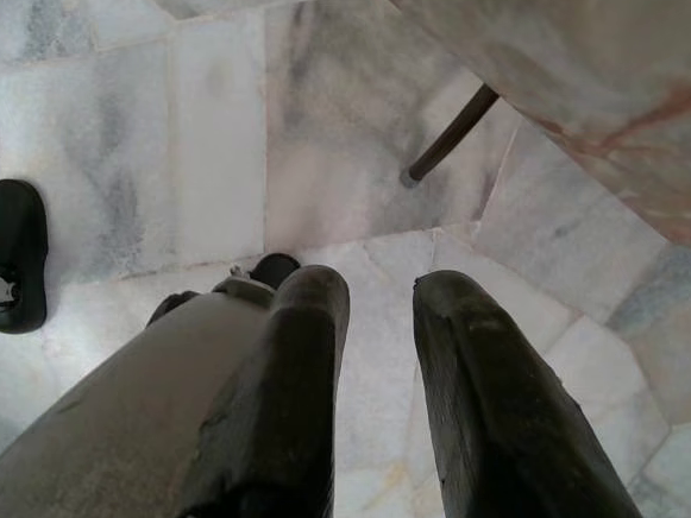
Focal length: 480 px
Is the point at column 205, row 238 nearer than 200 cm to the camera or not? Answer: Yes
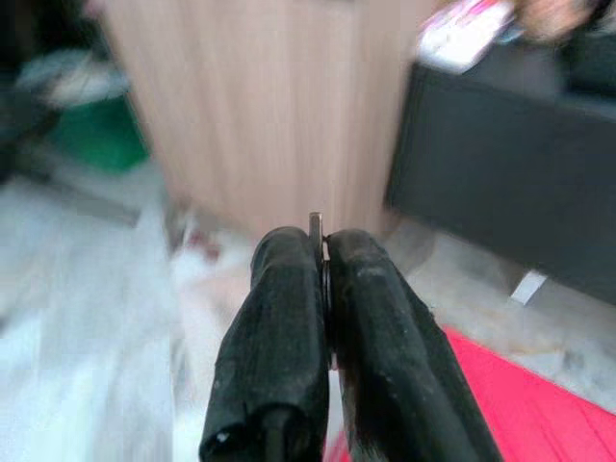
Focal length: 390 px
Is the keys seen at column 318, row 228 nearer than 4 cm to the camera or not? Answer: No
